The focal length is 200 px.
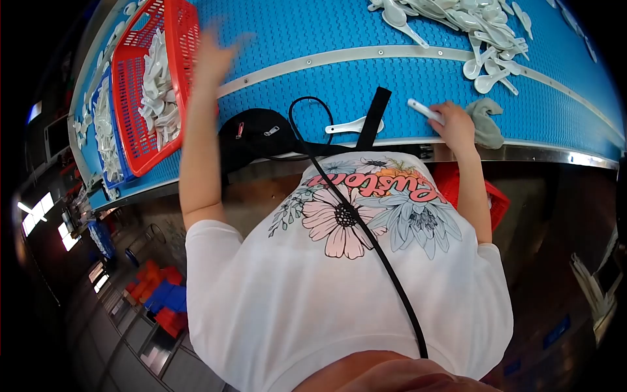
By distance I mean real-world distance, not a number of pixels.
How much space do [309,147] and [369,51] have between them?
0.26 m

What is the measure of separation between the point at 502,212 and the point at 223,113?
4.542ft

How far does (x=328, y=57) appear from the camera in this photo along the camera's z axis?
35.6 cm

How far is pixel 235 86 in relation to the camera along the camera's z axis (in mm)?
410

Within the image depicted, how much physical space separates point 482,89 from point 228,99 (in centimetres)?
62.5

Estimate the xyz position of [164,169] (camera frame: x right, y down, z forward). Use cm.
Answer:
(-62.5, -12.6, 57.5)

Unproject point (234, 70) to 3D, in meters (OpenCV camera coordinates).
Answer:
(-0.238, -0.341, 0.394)

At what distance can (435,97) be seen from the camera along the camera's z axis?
0.36m

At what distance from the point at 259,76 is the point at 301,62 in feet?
0.36

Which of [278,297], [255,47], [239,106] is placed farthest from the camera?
[239,106]

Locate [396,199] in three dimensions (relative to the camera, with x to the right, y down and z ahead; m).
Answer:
(0.083, -0.005, 0.231)

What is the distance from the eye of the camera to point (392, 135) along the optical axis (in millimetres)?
419

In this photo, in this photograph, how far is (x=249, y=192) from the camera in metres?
1.35

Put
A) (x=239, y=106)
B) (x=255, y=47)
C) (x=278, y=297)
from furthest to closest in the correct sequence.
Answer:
(x=239, y=106) → (x=255, y=47) → (x=278, y=297)

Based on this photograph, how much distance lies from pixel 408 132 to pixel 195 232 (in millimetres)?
459

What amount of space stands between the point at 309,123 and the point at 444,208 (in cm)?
34.3

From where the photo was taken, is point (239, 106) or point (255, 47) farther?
point (239, 106)

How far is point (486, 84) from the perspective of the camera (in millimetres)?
290

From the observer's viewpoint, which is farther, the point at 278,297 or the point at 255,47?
the point at 255,47

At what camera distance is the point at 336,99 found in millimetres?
403

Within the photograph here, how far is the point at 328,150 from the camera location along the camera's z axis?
40.2 cm

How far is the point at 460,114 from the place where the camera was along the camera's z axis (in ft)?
0.99
